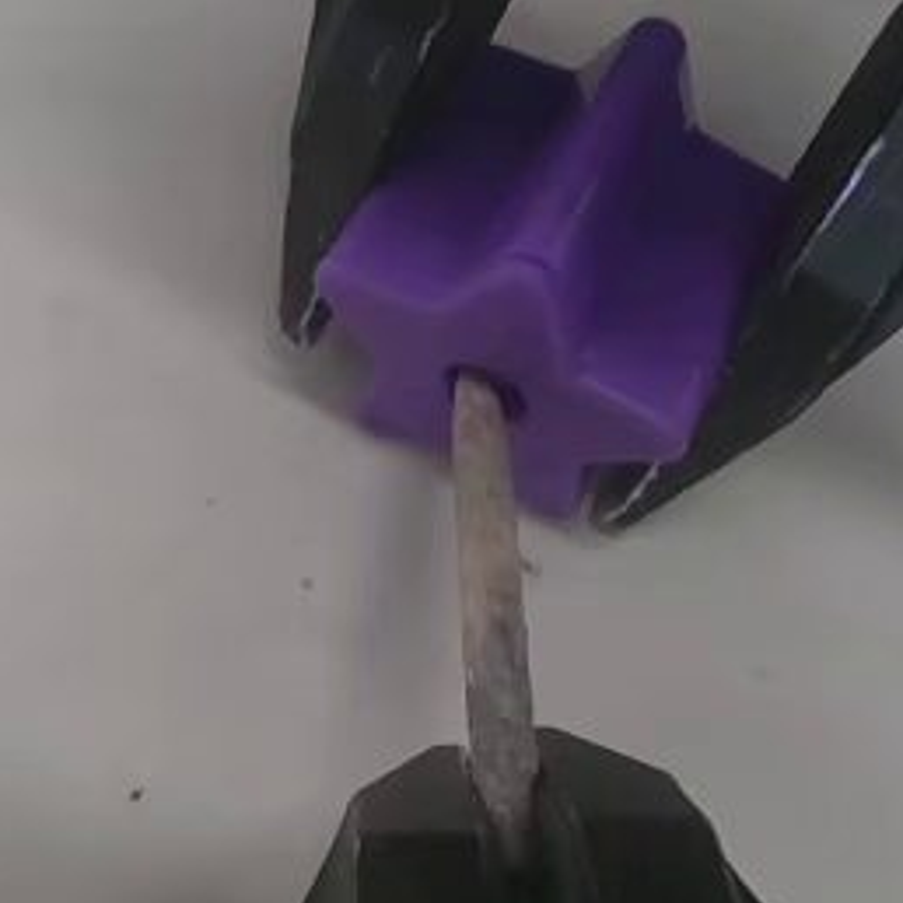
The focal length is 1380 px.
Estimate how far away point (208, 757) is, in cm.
12.2
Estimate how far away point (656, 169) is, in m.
0.121
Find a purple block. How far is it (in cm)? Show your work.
Pixel: (565, 243)
Edge pixels: (400, 165), (729, 329)
Span in pixels = √((729 − 400)² + (329 − 165)²) = 368 px
True span ≈ 3.1 cm
Distance = focal length × true span ÷ span in pixels = 1380 × 3.1 ÷ 368 = 11.6 cm
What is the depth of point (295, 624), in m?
0.128
